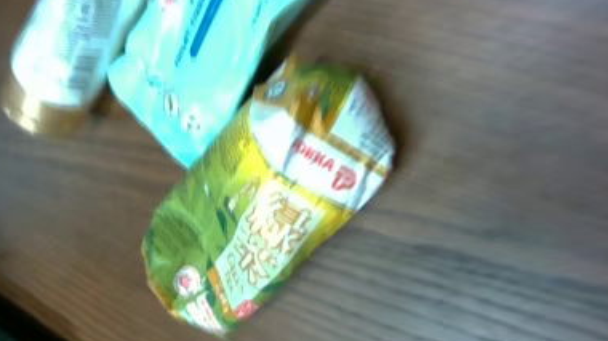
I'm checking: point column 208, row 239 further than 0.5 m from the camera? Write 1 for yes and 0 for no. 0
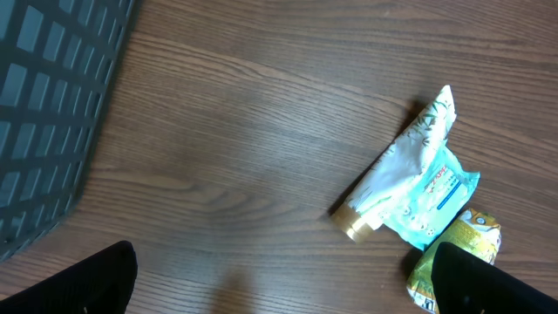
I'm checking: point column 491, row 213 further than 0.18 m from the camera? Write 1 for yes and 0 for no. 1
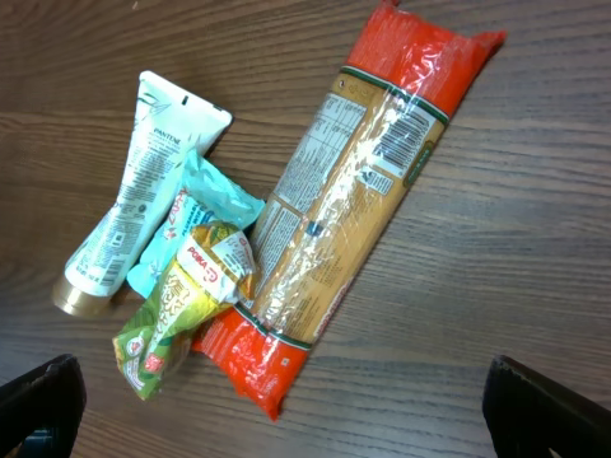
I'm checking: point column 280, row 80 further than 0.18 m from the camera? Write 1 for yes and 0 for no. 1
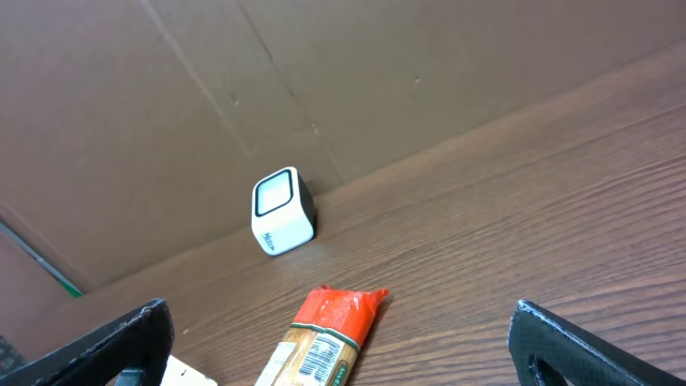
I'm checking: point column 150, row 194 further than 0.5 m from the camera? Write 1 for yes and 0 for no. 1
